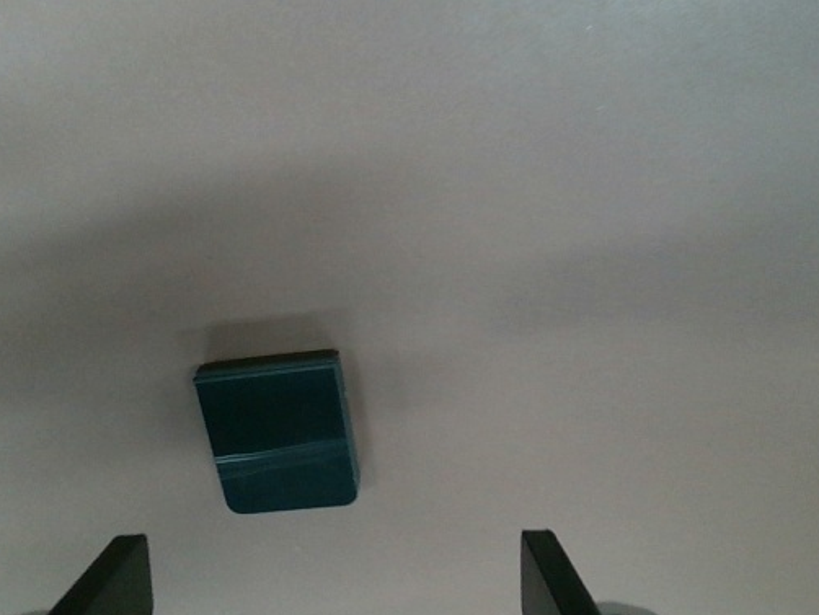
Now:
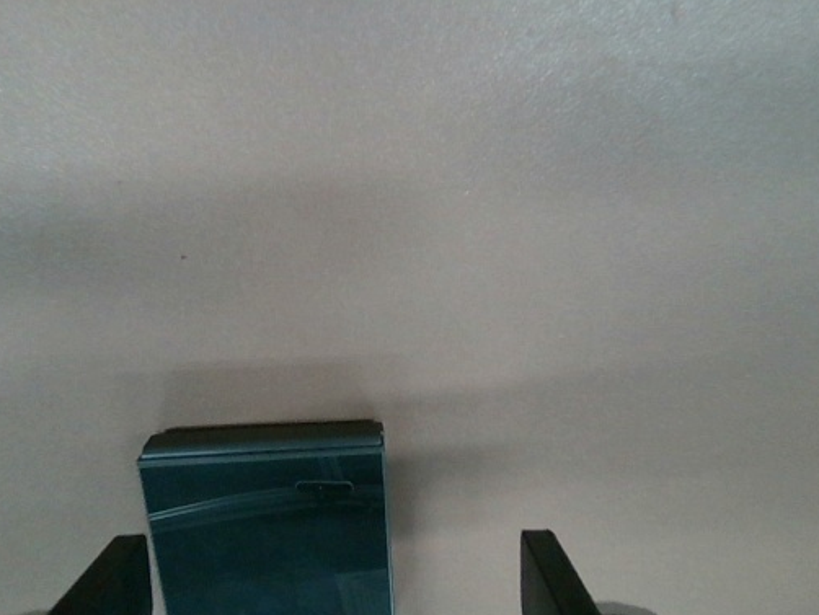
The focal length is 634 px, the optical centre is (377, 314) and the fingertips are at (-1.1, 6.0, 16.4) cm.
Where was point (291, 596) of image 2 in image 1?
[291, 458]
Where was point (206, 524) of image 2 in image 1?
[237, 416]
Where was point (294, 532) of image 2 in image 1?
[289, 418]
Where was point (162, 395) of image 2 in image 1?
[206, 341]
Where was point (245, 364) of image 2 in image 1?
[254, 319]
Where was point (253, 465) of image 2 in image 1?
[260, 378]
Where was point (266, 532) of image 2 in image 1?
[273, 418]
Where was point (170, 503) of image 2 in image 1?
[215, 403]
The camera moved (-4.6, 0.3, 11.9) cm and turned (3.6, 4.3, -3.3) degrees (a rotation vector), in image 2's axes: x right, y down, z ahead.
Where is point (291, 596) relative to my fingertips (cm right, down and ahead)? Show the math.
Same point in image 1: (291, 458)
Lens distortion: small
Without the rotation = (291, 458) rotated by (-3.6, -4.3, 3.3) degrees = (231, 496)
Disparity in y = 496 − 596 = -100 px
Pixels from centre = 496 − 314 = 182 px
Depth = (focal length × move down − pixels from centre × move ahead) / disparity = (634 × 0.3 − 182 × 11.9) / (-100) = (190.2 − 2165.8) / (-100) = -1975.6 / (-100) = 19.8 cm
Right of the camera = (x − centre x) × depth / focal length = (291 − 377) × 19.8 / 634 = -2.7 cm
Down from the camera = (y − centre y) × depth / focal length = (596 − 314) × 19.8 / 634 = 8.8 cm
From the fingertips = (right, down, depth) − fingertips = (-2.7, 8.8, 19.8) − (-1.1, 6.0, 16.4) = (-1.6, 2.8, 3.4) cm
Between the fingers? no
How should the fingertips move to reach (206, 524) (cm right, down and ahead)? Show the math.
Same point in image 1: (237, 416)
Lens distortion: small
Without the rotation = (237, 416) rotated by (-3.6, -4.3, 3.3) degrees = (177, 450)
Disparity in y = 450 − 524 = -74 px
Pixels from centre = 450 − 314 = 136 px
Depth = (focal length × move down − pixels from centre × move ahead) / disparity = (634 × 0.3 − 136 × 11.9) / (-74) = (190.2 − 1618.4) / (-74) = -1428.2 / (-74) = 19.3 cm
Right of the camera = (x − centre x) × depth / focal length = (206 − 377) × 19.3 / 634 = -5.2 cm
Down from the camera = (y − centre y) × depth / focal length = (524 − 314) × 19.3 / 634 = 6.4 cm
From the fingertips = (right, down, depth) − fingertips = (-5.2, 6.4, 19.3) − (-1.1, 6.0, 16.4) = (-4.1, 0.4, 2.9) cm
Between the fingers? no
